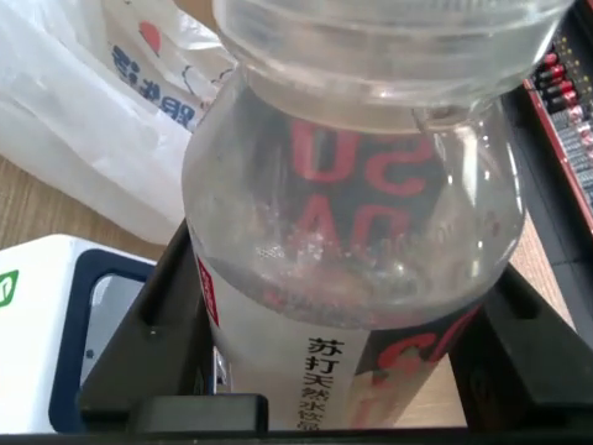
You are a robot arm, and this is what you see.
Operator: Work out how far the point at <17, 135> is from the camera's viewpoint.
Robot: 19.7 centimetres
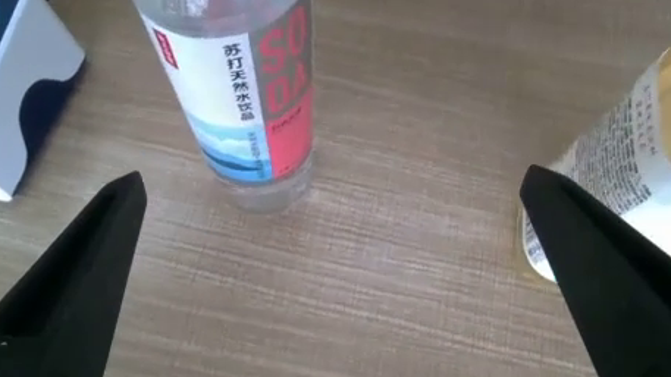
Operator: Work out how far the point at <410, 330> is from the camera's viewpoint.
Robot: 25.4 centimetres
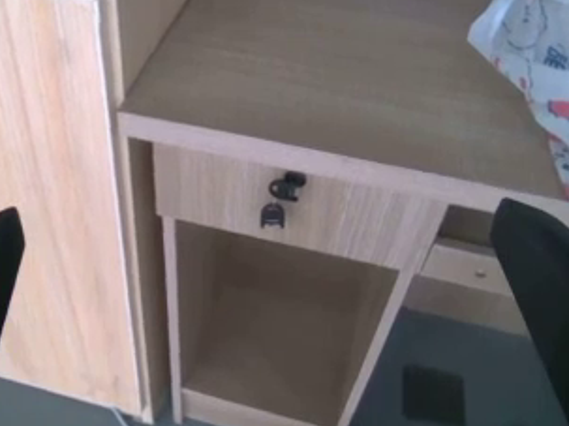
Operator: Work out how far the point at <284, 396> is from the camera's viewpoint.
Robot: 99.9 centimetres
